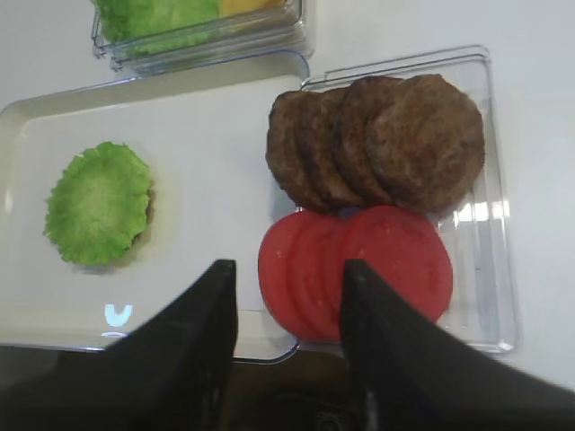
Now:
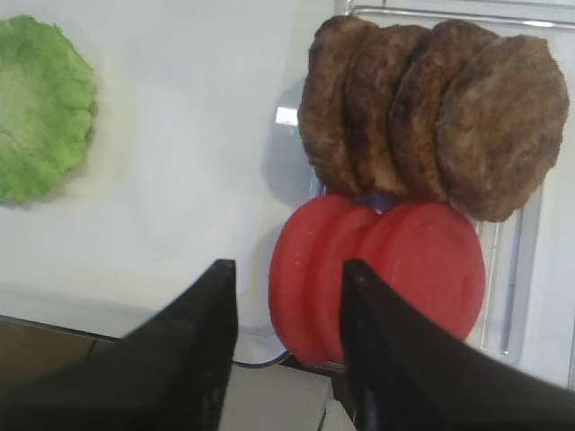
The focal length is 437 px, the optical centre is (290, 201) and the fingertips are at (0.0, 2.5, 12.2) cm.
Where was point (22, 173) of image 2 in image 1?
[106, 244]
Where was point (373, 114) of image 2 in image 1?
[316, 146]
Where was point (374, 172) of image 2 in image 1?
[328, 187]
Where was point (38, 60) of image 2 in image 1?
[114, 168]
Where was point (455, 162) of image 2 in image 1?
[383, 169]
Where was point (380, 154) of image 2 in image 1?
[330, 174]
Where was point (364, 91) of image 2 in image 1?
[306, 132]
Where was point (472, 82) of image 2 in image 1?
[381, 111]
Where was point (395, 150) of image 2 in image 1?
[341, 170]
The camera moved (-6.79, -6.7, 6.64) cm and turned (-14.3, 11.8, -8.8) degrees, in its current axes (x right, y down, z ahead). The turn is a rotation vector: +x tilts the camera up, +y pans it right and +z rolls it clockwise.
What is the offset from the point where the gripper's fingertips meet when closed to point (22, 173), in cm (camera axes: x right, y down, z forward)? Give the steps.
Match in image 1: (106, 244)
Lens distortion: small
Corrected for the turn = (106, 244) rotated by (14.3, -11.8, 8.8) degrees = (-12, 92)
Shift in y = 92 - 173 = -81 px
Pixels from centre = 92 - 201 = -109 px
Depth = (focal length · move down - pixels from centre · move ahead) / shift = (437 · (-6.7) - (-109) · 6.64) / (-81) = (-2927.9 - (-723.76)) / (-81) = -2204.14 / (-81) = 27.2 cm
Right of the camera ≈ -16.4 cm
Down from the camera ≈ -1.7 cm
From the fingertips = (right, down, depth) - fingertips = (-16.4, -1.7, 27.2) - (0.0, 2.5, 12.2) = (-16.4, -4.2, 15.0) cm
Would the fingertips close on that exact spot? no
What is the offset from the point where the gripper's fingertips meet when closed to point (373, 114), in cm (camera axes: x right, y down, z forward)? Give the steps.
Match in image 1: (316, 146)
Lens distortion: small
Corrected for the turn = (316, 146) rotated by (14.3, -11.8, 8.8) degrees = (242, 26)
Shift in x = 242 - 373 = -131 px
Pixels from centre = 242 - 290 = -48 px
Depth = (focal length · move right - pixels from centre · move ahead) / shift = (437 · (-6.79) - (-48) · 6.64) / (-131) = (-2967.23 - (-318.72)) / (-131) = -2648.51 / (-131) = 20.2 cm
Right of the camera = (x - centre x) · depth / focal length = (373 - 290) · 20.2 / 437 = 3.8 cm
Down from the camera = (y - centre y) · depth / focal length = (114 - 201) · 20.2 / 437 = -4.0 cm
From the fingertips = (right, down, depth) - fingertips = (3.8, -4.0, 20.2) - (0.0, 2.5, 12.2) = (3.8, -6.5, 8.0) cm
Would the fingertips close on that exact spot? no
